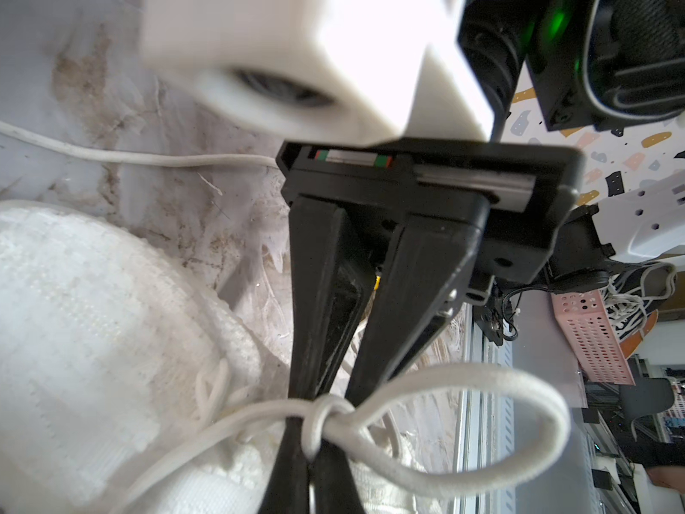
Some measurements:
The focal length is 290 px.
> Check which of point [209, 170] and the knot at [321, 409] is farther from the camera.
point [209, 170]
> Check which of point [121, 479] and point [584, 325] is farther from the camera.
point [584, 325]
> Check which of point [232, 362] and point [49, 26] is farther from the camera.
point [49, 26]
